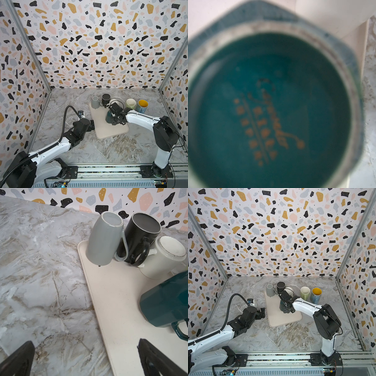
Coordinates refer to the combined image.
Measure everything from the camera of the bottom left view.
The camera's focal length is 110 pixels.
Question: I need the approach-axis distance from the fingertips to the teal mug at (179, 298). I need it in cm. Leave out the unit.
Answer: 8.4

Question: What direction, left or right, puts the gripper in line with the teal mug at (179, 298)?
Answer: right

